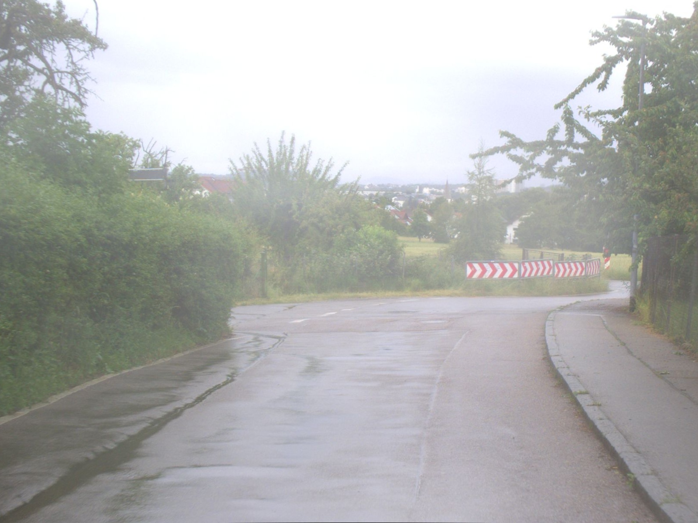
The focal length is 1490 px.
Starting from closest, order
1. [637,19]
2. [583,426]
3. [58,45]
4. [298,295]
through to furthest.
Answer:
[583,426] → [58,45] → [637,19] → [298,295]

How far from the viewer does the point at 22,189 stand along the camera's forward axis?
11.5 metres

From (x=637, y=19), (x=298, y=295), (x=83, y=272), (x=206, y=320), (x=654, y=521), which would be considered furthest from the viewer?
(x=298, y=295)

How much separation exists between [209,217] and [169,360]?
366 cm

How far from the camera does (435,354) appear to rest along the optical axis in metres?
20.3

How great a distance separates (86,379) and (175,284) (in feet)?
15.4

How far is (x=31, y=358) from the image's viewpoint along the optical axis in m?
12.8

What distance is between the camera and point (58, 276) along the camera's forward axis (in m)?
13.5

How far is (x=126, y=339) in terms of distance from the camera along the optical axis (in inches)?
667

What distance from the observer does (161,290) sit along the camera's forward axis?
729 inches

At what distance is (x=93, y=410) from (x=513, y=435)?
365 centimetres

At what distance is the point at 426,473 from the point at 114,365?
22.5ft

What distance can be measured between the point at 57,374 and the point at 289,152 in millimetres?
57258

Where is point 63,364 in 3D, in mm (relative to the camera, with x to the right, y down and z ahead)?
(-2737, 981, 14329)

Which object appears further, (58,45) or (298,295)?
(298,295)

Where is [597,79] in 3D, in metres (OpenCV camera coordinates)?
(5.43, -3.96, 32.69)

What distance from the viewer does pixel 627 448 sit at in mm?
10189

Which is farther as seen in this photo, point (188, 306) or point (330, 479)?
point (188, 306)

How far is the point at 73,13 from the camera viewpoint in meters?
20.7

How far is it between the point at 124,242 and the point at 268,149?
53597 millimetres

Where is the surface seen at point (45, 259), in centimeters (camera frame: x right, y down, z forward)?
(-263, -1, 1298)

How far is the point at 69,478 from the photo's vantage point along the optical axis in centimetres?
931

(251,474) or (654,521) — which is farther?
(251,474)
